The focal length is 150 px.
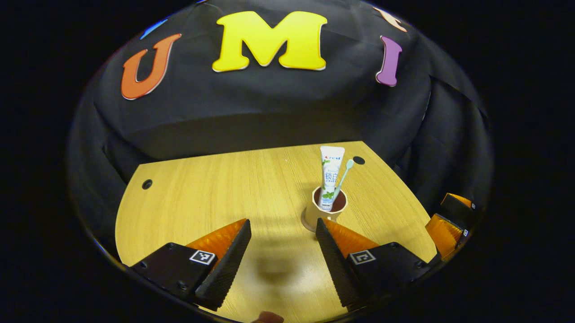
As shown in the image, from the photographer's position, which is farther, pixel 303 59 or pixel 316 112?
pixel 316 112

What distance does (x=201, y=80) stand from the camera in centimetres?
31.1

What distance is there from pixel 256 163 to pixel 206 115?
25.9 centimetres

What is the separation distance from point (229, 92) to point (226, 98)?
25 millimetres

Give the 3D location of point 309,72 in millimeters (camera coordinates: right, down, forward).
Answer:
(76, -341, 379)

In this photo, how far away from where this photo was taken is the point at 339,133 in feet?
1.925

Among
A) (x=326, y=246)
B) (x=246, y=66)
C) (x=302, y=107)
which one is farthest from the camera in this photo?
(x=302, y=107)

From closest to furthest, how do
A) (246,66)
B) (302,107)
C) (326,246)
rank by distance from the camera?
(326,246) → (246,66) → (302,107)

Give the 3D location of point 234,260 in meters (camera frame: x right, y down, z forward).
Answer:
(-0.040, 0.085, 0.082)

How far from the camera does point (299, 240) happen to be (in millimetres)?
291

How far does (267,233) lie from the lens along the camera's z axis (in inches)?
11.79

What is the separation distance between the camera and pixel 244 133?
484mm

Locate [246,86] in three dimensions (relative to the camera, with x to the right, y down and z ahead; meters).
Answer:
(-0.122, -0.271, 0.371)

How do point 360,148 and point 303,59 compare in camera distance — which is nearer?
point 303,59

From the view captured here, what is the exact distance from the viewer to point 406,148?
744mm

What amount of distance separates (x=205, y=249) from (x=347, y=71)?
0.609 meters

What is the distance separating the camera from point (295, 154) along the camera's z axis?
552 millimetres

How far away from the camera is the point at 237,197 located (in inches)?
15.00

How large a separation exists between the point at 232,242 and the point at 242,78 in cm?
45.6

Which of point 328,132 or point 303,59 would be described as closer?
point 303,59

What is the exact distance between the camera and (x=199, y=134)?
16.98 inches

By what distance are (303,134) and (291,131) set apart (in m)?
0.057

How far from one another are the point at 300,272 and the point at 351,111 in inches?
24.98
